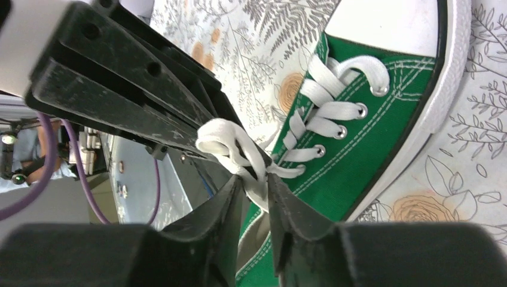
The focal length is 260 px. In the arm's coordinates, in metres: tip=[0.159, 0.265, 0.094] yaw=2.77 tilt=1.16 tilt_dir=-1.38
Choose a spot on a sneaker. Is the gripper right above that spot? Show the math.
Sneaker: at (379, 88)
Where the gripper would land: (254, 178)
Error right in the image ≈ 0.049 m
Error up in the image ≈ 0.050 m
Image right, in the arm's axes = (cos(yaw), sin(yaw)) = (cos(2.77), sin(2.77)) = (-0.932, 0.363)
Image up, in the arm's axes = (-sin(yaw), cos(yaw)) = (-0.363, -0.932)
Move = error right × image right + error up × image up = 0.049 × (-0.932, 0.363) + 0.050 × (-0.363, -0.932) = (-0.064, -0.029) m
New position = tip + move = (0.159, 0.265) + (-0.064, -0.029) = (0.095, 0.236) m
Distance to move = √((-0.064)² + (-0.029)²) = 0.070 m
Lined up (within 0.02 m)? 0.070 ≥ 0.02, so no
